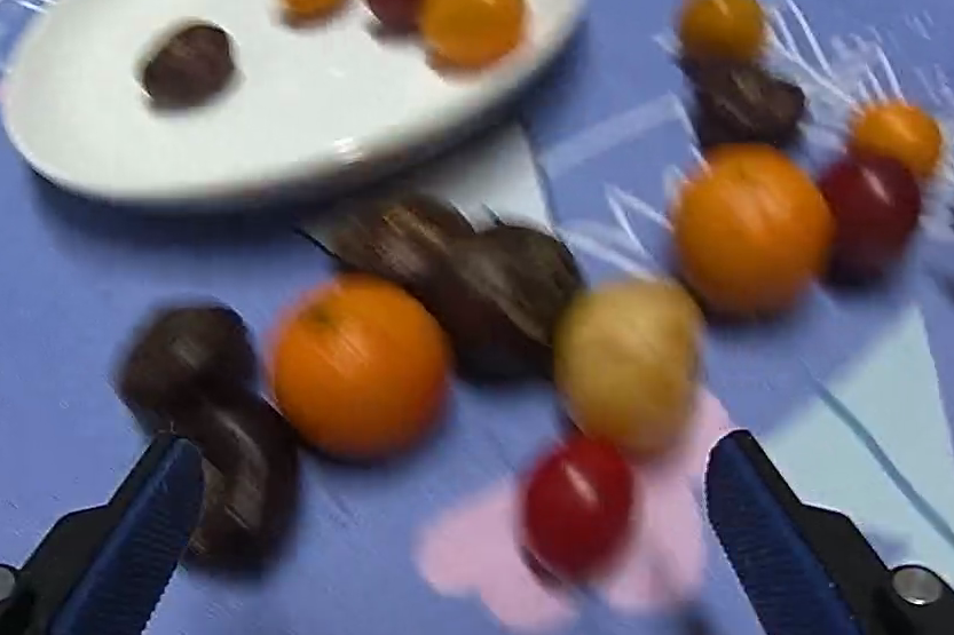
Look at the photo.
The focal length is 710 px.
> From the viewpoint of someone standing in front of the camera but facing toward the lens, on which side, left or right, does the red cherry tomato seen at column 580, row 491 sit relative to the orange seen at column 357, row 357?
Left
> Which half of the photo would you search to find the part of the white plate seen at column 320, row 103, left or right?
Left
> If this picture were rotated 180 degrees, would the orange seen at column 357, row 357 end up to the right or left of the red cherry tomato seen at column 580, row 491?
Right
